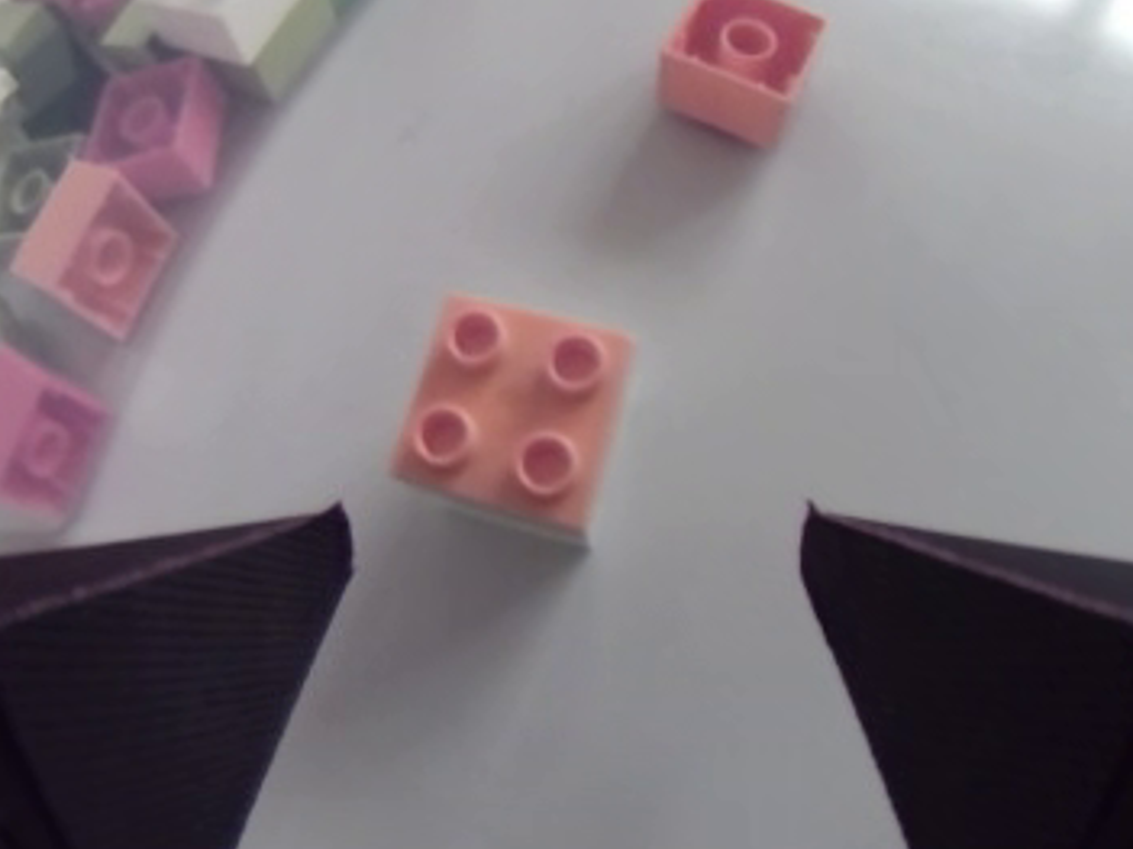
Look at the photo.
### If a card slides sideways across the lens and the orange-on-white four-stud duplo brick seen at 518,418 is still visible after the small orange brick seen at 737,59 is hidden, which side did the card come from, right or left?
Right

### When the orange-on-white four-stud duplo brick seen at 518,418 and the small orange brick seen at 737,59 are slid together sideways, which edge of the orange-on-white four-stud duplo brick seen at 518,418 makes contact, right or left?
Right

